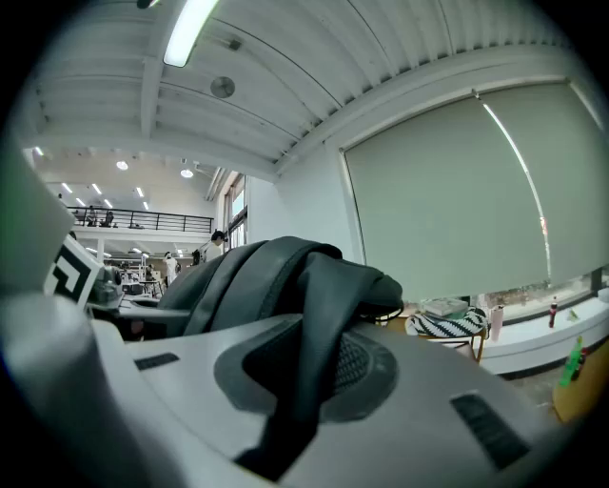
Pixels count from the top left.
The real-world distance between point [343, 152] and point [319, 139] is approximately thirty-four centimetres.
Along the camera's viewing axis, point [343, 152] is one hundred fifty-eight centimetres out.
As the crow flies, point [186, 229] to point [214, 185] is two hundred sixteen centimetres.
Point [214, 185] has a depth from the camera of five hundred eleven centimetres.
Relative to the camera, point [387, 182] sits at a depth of one hundred twenty-six centimetres.
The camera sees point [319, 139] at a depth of one hundred fifty-four centimetres.
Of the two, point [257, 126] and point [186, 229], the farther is point [186, 229].
